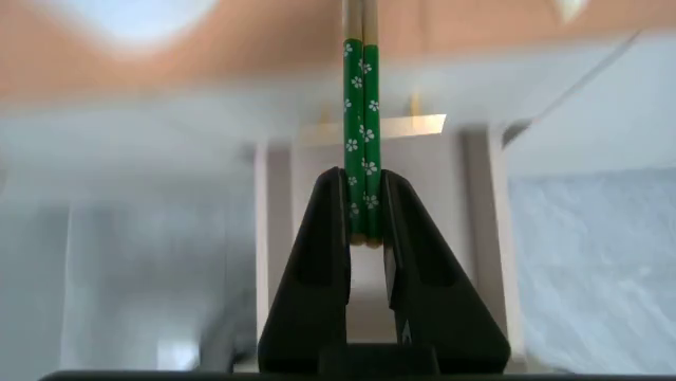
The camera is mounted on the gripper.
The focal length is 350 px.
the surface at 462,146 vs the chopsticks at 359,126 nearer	the chopsticks at 359,126
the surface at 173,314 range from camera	1022 millimeters
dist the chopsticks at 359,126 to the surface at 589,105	373 millimeters
